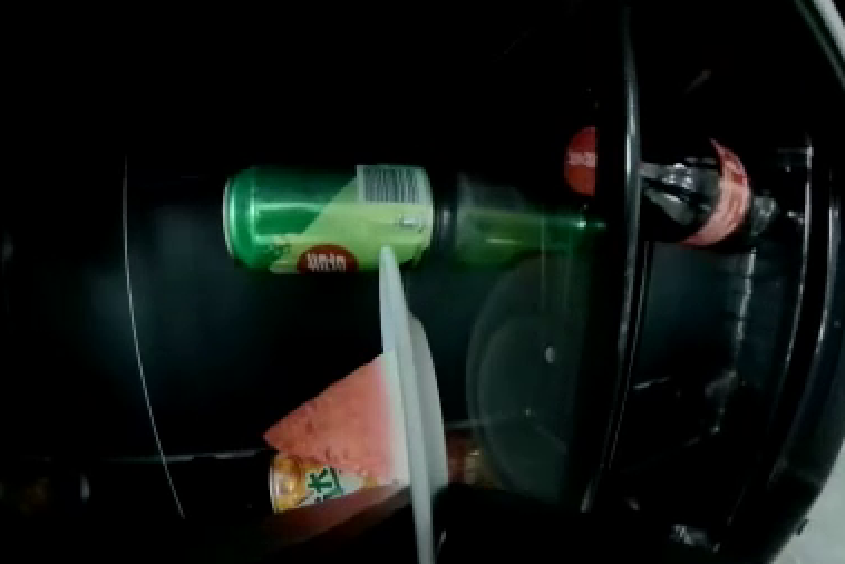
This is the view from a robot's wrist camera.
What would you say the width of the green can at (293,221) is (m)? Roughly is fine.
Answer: 0.05 m wide.
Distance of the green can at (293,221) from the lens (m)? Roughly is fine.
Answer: 0.16 m.
